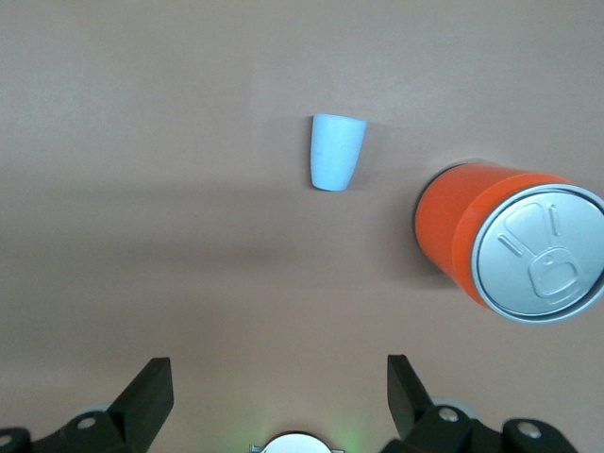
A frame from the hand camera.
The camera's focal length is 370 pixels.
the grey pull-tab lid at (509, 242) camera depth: 402 mm
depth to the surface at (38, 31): 544 mm
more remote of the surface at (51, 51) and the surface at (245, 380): the surface at (245, 380)
